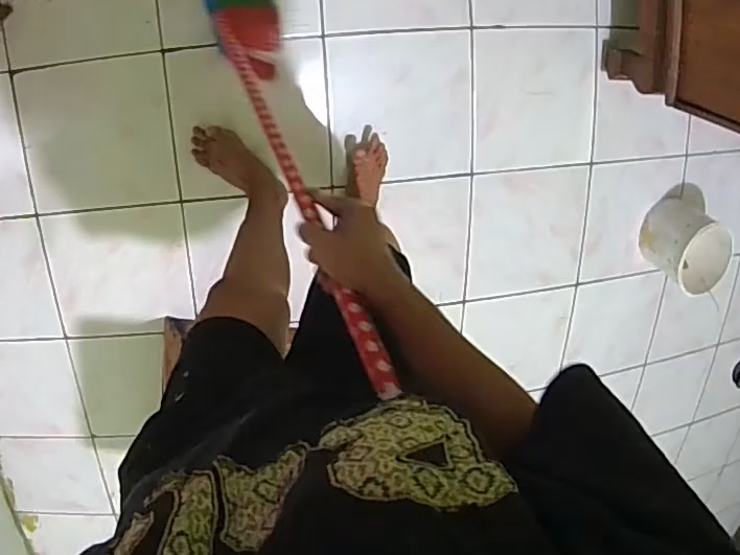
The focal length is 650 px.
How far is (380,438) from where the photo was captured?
30.9 cm

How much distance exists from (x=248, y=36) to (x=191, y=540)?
0.96m

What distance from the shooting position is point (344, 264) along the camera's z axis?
0.54m

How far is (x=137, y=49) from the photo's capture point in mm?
1039

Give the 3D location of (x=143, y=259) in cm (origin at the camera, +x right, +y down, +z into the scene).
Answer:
(-45.5, -3.3, 124.1)

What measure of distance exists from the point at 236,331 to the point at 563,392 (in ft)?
1.53

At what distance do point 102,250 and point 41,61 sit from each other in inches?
15.78

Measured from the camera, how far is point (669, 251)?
1.41 meters

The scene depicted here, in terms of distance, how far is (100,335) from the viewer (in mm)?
1315

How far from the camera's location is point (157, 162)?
3.790ft

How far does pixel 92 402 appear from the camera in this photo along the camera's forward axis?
139.0cm

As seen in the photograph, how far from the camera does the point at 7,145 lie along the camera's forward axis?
3.539ft

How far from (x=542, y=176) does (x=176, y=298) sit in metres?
0.83

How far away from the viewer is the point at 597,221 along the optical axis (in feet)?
4.75

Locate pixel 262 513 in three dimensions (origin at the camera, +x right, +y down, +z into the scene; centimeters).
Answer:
(-4.8, 11.9, 30.4)

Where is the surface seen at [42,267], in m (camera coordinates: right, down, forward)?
(-0.670, -0.012, 1.203)
